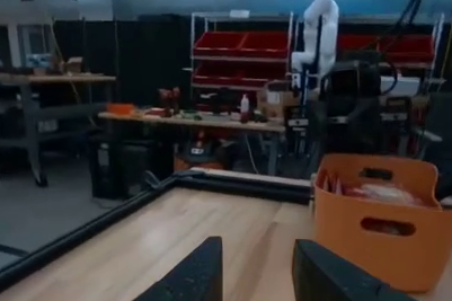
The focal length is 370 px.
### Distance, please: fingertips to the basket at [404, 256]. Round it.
15 inches

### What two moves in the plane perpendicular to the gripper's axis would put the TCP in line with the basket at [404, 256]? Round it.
right: 8 inches, down: 7 inches

